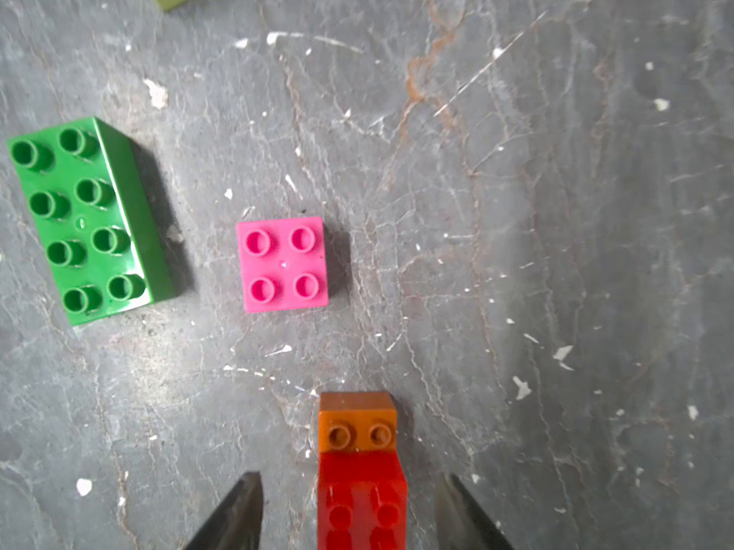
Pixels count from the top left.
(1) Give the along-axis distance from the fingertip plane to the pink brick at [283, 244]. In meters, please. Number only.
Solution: 0.057
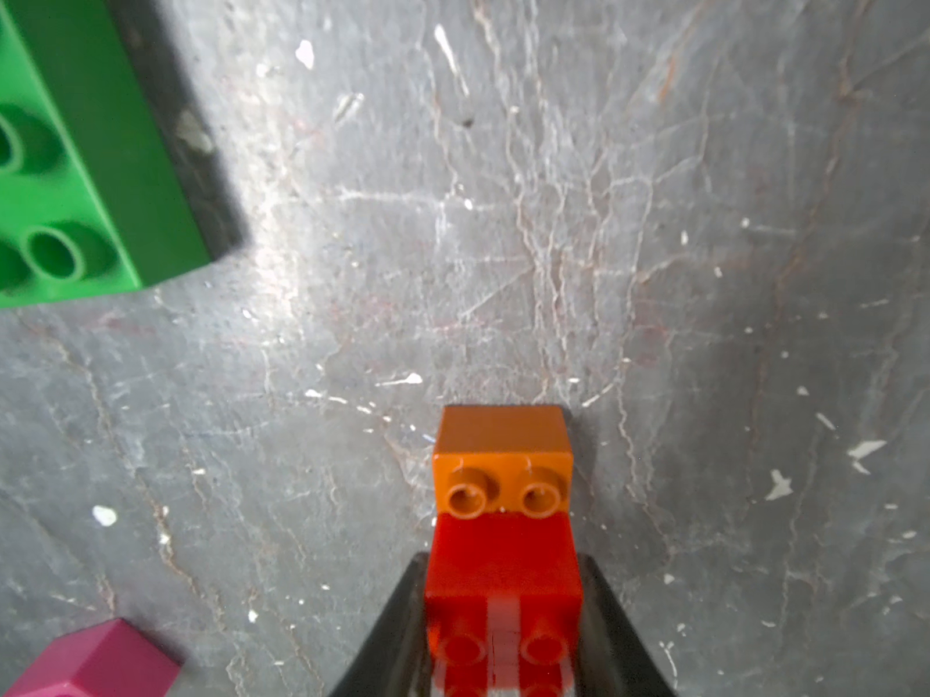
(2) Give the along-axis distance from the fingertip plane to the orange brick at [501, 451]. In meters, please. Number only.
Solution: 0.008
